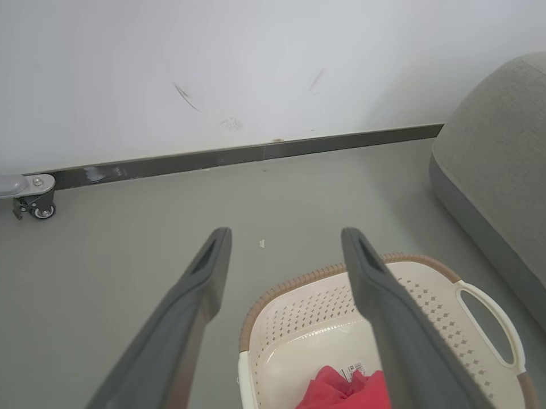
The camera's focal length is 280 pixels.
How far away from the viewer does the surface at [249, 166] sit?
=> 0.681 meters.
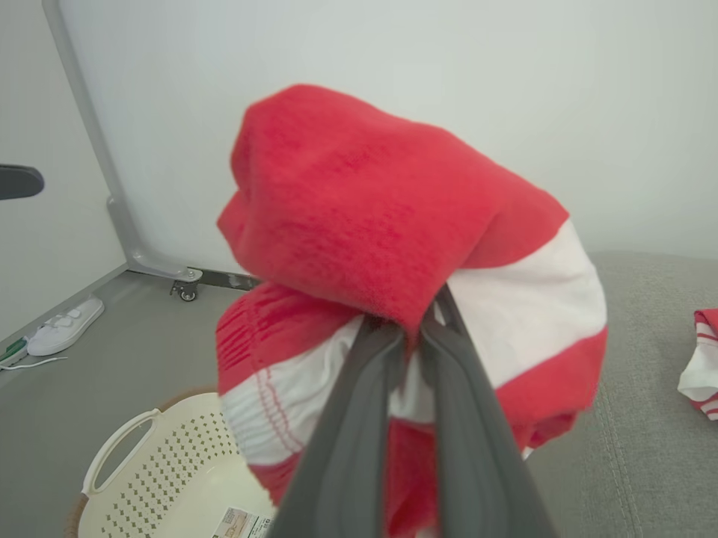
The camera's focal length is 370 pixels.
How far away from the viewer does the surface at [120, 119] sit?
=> 0.835 meters.
